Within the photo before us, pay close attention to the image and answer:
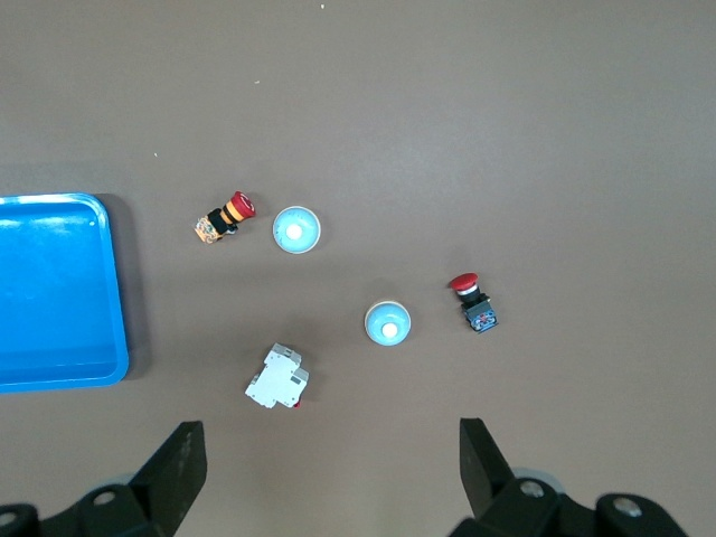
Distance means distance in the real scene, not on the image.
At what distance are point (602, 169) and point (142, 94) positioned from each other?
24.75 inches

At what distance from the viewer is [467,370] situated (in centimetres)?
63.1

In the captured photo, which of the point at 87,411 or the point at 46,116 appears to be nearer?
the point at 46,116

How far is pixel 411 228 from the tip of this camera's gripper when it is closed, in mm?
459

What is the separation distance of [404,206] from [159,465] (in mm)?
510

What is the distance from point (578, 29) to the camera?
0.57 metres

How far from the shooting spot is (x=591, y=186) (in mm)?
596

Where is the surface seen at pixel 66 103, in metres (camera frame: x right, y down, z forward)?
(-0.389, -0.220, 0.566)

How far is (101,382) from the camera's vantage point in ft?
1.93

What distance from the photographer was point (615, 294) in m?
0.62

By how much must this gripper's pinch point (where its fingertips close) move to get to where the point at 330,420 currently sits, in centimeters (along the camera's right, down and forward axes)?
(-3.4, 16.2, 47.5)

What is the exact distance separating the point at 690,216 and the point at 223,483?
784mm

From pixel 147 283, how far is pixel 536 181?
558mm

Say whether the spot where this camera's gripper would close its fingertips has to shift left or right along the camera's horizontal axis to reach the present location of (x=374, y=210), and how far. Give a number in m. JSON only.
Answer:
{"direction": "right", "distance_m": 0.029}

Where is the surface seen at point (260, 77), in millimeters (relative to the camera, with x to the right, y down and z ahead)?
(-132, -254, 567)

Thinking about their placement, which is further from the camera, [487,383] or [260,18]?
[487,383]

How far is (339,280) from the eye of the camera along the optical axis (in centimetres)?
60.9

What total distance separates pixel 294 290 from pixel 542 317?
14.02 inches

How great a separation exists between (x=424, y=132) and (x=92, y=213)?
0.46m

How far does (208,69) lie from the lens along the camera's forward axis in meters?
0.56

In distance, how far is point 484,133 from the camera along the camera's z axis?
0.58m

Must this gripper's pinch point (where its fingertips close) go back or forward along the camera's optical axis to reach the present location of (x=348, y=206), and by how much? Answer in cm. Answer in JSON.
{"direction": "forward", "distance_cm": 43.0}

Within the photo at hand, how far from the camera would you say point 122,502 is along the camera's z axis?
102 mm

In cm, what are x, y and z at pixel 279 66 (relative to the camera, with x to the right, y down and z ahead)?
(-10.7, -26.8, 56.6)

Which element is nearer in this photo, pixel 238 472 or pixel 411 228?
pixel 411 228
